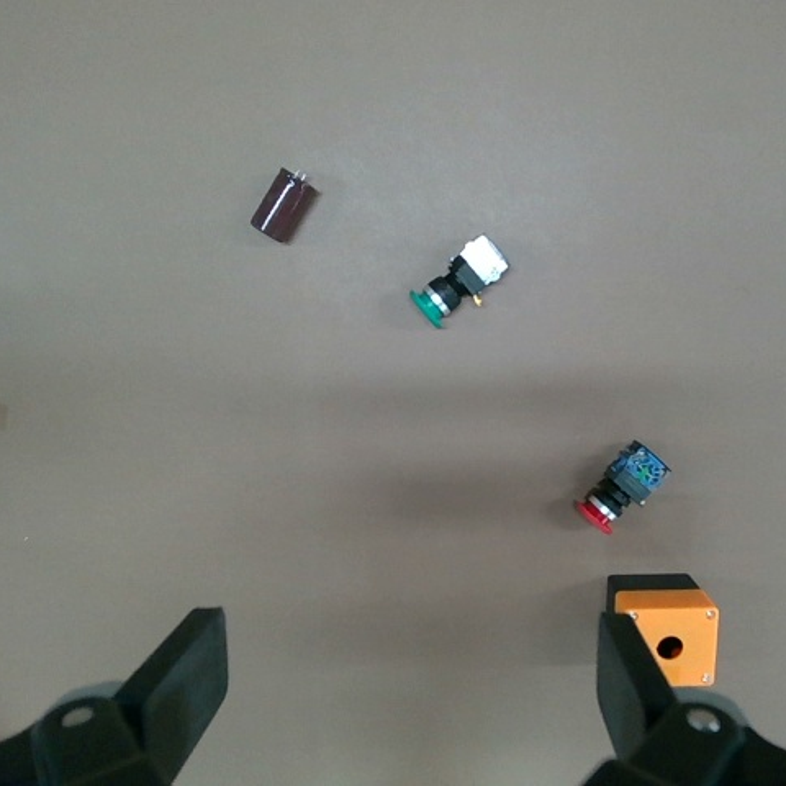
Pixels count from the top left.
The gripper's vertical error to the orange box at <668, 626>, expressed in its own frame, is 16.9cm down.
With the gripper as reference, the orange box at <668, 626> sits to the right.
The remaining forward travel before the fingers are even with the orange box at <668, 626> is 33.3cm.
